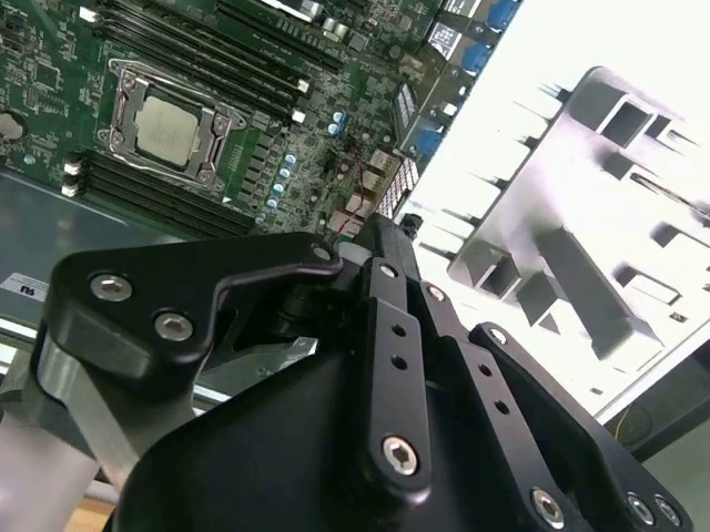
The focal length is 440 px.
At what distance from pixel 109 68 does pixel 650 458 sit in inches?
91.41

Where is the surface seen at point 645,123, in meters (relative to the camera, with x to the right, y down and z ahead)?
(0.197, -0.094, 0.293)

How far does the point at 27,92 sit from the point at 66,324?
0.349m

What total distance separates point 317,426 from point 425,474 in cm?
1.9

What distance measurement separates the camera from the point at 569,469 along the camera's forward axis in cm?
9.5

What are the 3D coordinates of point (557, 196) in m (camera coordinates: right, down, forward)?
(0.170, -0.055, 0.365)

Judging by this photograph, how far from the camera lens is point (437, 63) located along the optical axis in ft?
0.737

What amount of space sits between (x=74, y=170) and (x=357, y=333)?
0.332 meters

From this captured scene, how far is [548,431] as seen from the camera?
10.2 centimetres

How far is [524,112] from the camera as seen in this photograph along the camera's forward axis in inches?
13.24

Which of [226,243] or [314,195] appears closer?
[226,243]

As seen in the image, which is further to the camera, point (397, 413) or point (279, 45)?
point (279, 45)

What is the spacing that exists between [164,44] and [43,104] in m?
0.111

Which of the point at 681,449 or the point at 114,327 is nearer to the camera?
the point at 114,327

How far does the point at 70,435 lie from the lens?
82 millimetres

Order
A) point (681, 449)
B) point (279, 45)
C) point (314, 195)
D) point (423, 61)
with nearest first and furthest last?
1. point (423, 61)
2. point (279, 45)
3. point (314, 195)
4. point (681, 449)

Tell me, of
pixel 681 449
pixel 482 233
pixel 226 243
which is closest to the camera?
pixel 226 243

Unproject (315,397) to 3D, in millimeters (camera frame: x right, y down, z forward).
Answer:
(-7, 24, 78)

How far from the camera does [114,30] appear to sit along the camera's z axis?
0.297 m

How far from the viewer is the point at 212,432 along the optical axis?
0.207 feet

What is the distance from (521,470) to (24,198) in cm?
40.3

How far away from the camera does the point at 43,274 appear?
11.51 inches

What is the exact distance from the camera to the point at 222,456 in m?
0.060
